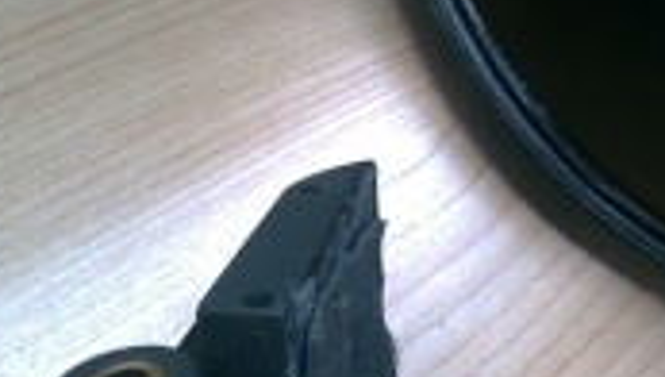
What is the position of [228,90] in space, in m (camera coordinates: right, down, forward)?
(-0.019, -0.018, 0.167)

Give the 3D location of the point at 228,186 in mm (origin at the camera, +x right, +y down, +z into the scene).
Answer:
(-18, 0, 159)

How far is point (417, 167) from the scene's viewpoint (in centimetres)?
16.4

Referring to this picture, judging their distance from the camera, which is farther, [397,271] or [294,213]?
[397,271]

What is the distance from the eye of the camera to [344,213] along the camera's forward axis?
0.094 meters

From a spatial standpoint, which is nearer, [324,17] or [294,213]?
[294,213]

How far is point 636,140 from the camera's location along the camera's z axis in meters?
0.139

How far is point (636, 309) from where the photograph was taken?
0.156 m

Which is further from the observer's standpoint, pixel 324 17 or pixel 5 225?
pixel 324 17

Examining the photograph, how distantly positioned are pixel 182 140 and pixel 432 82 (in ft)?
0.163

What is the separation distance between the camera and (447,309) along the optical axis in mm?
153

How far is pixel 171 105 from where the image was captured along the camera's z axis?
0.540 ft

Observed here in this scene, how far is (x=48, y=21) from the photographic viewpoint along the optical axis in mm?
169

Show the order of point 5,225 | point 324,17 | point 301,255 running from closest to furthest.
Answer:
point 301,255
point 5,225
point 324,17

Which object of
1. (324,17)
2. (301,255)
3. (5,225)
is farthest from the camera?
(324,17)

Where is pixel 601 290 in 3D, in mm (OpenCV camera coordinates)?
(53, 20, 157)

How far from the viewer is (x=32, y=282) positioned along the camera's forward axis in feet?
0.492

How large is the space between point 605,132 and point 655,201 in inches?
0.61

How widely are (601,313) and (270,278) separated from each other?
0.312 ft

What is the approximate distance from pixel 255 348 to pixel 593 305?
9.8 centimetres

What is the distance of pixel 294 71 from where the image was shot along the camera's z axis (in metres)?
0.170

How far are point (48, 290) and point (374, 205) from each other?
69 millimetres

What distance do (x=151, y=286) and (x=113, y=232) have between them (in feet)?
0.039
